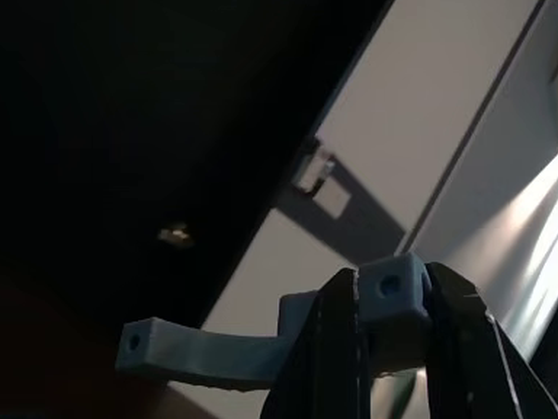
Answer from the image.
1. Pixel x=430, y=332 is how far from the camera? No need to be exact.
approximately 0.10 metres
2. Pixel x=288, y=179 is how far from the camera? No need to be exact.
approximately 1.50 metres
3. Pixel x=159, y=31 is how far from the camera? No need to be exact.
approximately 1.19 metres
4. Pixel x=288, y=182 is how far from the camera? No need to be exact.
approximately 1.51 metres
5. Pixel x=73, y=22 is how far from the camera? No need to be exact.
approximately 1.06 metres
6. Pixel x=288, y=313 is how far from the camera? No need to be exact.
approximately 0.12 metres
